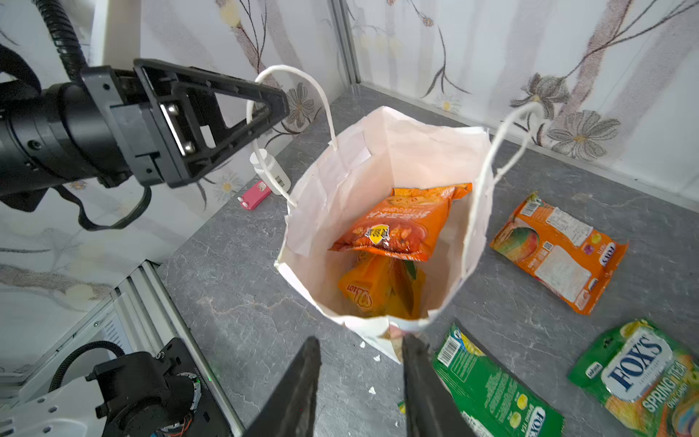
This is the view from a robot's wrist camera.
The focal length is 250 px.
Prompt: How far the fingers are from the orange snack packet at column 399, row 229 in inches?
Response: 6.9

Prompt: How far the fingers are from the bag at column 389, row 150 in inches?
Response: 10.3

